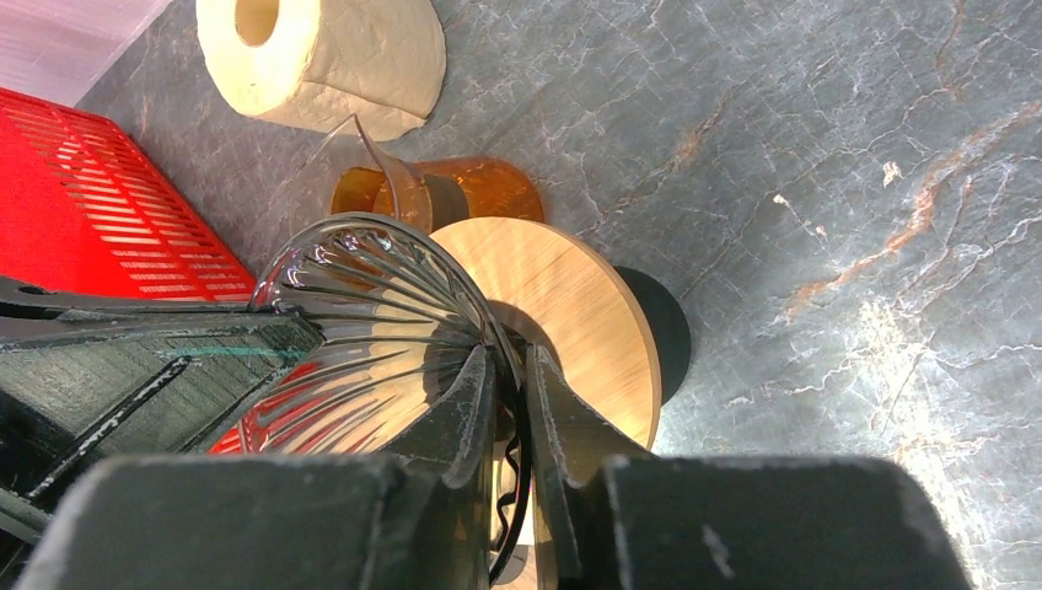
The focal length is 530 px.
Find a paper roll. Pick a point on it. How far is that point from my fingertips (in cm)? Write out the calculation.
Where the fingertips would meet: pixel (511, 358), depth: about 14.9 cm
Paper roll: pixel (312, 60), depth: about 27.9 cm
Forward = object depth - fingertip depth = 27.9 - 14.9 = 13.0 cm
Right of the fingertips: about -10.7 cm
Down from the fingertips: about -14.3 cm
Distance = sqrt(forward^2 + right^2 + down^2) = sqrt(13.0^2 + (-10.7)^2 + (-14.3)^2) = 22.1 cm
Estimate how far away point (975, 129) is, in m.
0.23
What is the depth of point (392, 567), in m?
0.03
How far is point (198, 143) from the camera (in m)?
0.51
